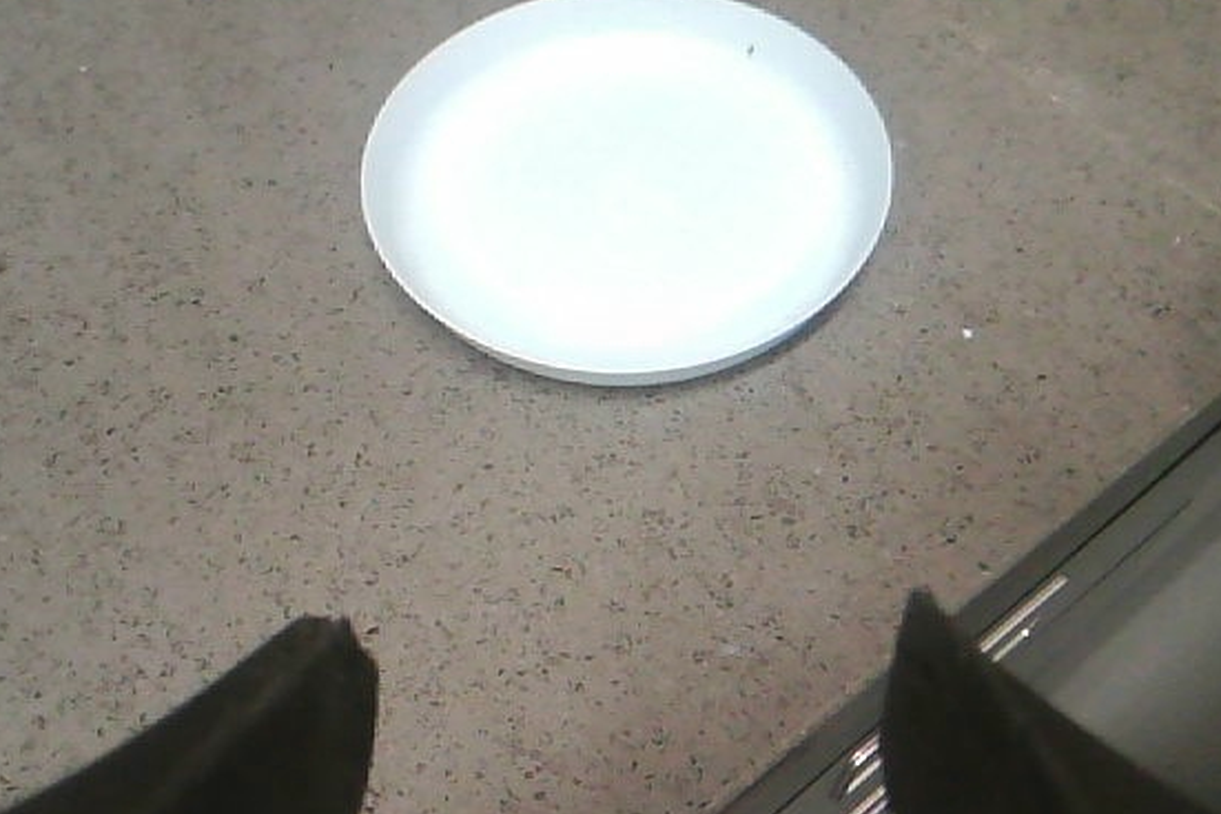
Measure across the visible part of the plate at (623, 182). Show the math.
Actual size ≈ 18.2 cm
Opposite edges: (362, 186), (889, 186)
Size in pixels = 889 - 362 = 527 px
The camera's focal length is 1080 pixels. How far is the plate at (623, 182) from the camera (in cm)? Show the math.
Depth = focal length * actual size / size in pixels = 1080 * 18.2 / 527 = 37.3 cm
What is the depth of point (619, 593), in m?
0.315
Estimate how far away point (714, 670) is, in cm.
30.3
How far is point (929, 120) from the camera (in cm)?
41.5
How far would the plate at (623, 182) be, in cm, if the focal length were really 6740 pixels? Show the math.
Depth = focal length * actual size / size in pixels = 6740 * 18.2 / 527 = 232.8 cm
